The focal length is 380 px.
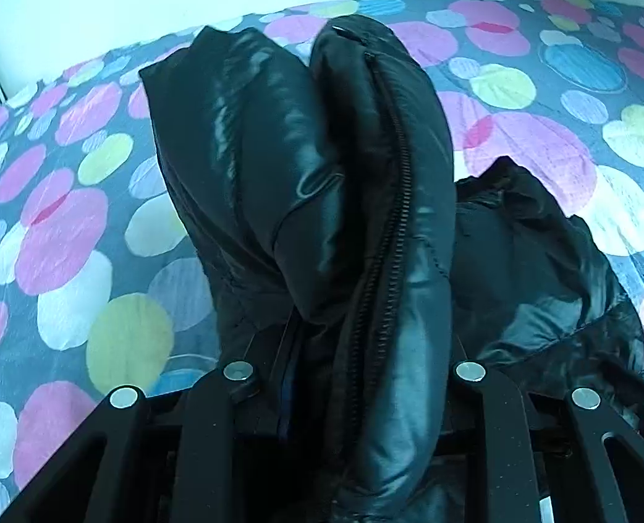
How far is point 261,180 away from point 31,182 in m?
0.619

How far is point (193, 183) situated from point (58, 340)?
0.329 m

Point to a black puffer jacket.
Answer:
(369, 201)

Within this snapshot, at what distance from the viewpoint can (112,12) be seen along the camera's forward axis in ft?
2.067

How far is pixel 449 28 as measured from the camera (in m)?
0.543

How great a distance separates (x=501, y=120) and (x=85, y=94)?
74.8 centimetres

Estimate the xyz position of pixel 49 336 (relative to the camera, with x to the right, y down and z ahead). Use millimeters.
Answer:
(-294, 92, 331)

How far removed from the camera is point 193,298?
0.343 meters

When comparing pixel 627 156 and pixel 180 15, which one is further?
pixel 180 15

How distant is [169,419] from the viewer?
6.9 cm

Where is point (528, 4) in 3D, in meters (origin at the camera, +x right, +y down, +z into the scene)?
(0.426, -0.526, 0.577)

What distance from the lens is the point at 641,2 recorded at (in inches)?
22.68

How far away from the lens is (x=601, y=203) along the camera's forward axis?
0.326 m

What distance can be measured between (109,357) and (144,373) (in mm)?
46

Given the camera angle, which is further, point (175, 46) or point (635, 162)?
point (175, 46)

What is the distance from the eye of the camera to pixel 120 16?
0.642 m

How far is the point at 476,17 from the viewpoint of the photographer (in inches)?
22.01

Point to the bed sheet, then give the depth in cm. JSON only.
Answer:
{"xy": [634, 128], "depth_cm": 37.1}

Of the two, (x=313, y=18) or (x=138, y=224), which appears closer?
(x=138, y=224)
